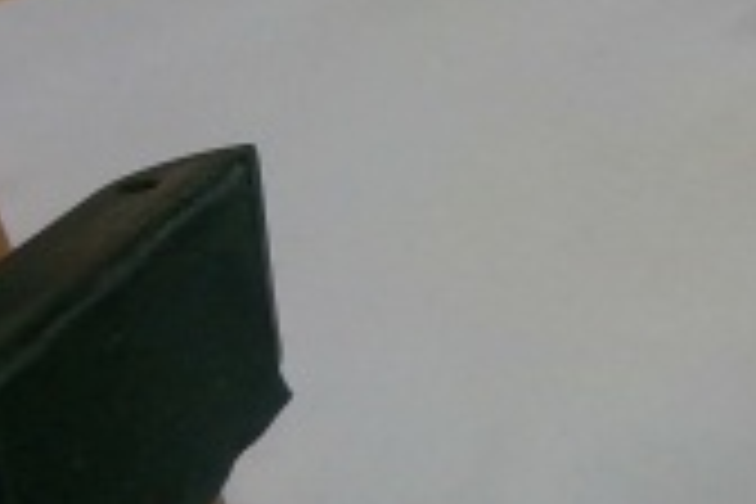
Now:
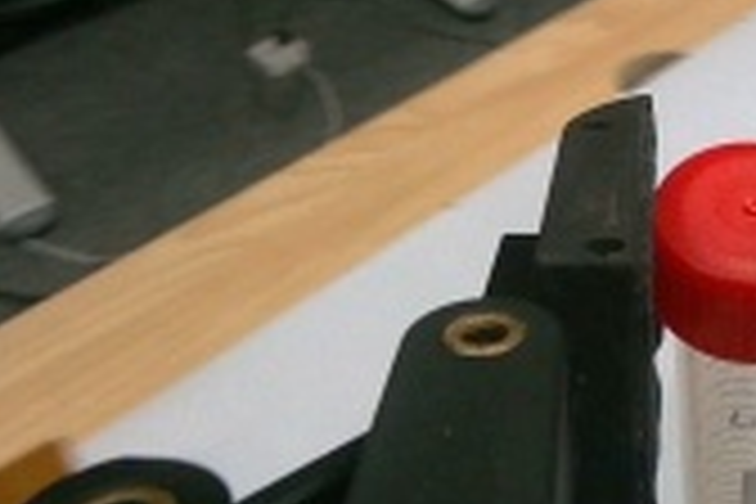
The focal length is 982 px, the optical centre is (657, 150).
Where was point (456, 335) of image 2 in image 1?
on the gripper
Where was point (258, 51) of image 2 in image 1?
hidden
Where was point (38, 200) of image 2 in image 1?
out of view
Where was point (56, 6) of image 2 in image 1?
out of view
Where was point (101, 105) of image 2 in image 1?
out of view
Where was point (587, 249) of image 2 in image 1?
on the gripper
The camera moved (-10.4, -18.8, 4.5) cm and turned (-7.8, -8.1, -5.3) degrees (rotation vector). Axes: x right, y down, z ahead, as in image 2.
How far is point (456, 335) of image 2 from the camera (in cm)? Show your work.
Same point in image 1: it moves with the camera, so can't triangulate
Estimated depth ~ 7.1 cm
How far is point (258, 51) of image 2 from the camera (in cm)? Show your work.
Same point in image 1: hidden, so can't triangulate
Estimated depth ~ 154.3 cm
